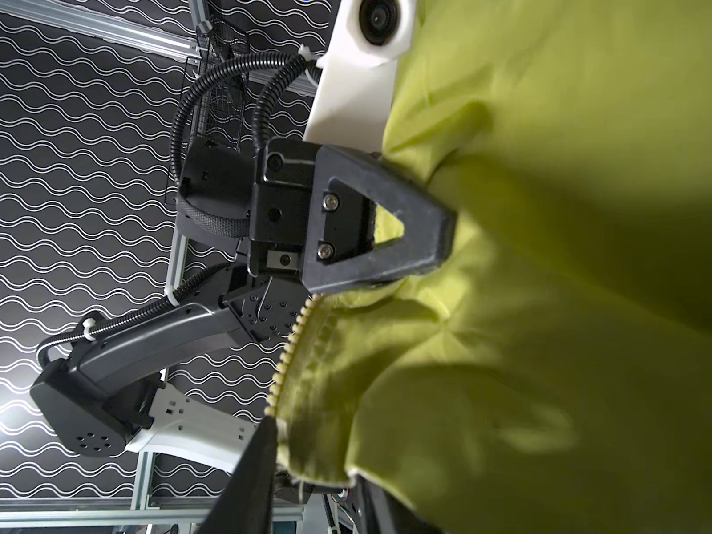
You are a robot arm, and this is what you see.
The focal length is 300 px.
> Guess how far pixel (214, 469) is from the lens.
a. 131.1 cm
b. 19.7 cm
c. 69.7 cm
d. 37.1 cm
c
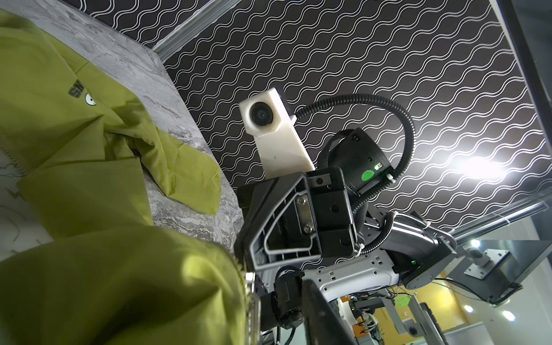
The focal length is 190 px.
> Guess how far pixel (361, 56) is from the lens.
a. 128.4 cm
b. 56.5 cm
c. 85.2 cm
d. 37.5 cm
b
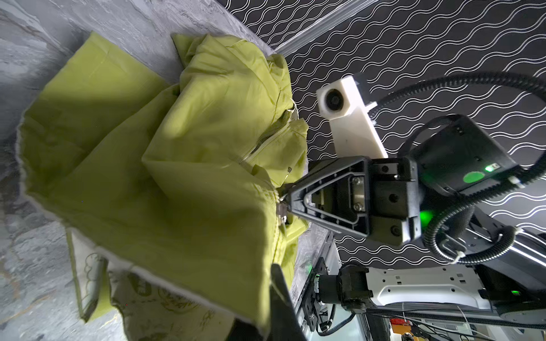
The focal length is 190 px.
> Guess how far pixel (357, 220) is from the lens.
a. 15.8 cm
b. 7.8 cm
a
